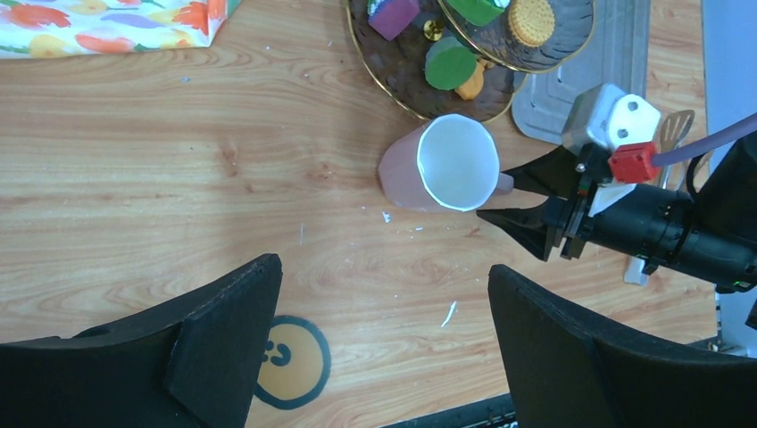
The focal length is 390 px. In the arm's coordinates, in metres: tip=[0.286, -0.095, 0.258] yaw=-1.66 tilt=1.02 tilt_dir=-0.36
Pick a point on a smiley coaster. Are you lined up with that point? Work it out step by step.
Smiley coaster: at (295, 367)
Going straight down, the gripper lands at: (284, 255)
Error right in the image ~ 0.015 m
Error up in the image ~ -0.110 m
Image right, in the arm's axes = (cos(yaw), sin(yaw)) = (cos(-1.66), sin(-1.66)) = (-0.089, -0.996)
Image up, in the arm's axes = (-sin(yaw), cos(yaw)) = (0.996, -0.089)
Move = error right * image right + error up * image up = 0.015 * (-0.089, -0.996) + (-0.110) * (0.996, -0.089) = (-0.111, -0.005) m
Goal = tip + move = (0.286, -0.095) + (-0.111, -0.005) = (0.175, -0.100) m
Length of the move = sqrt((-0.111)**2 + (-0.005)**2) = 0.111 m
Lined up (within 0.02 m)? 0.111 >= 0.02, so no
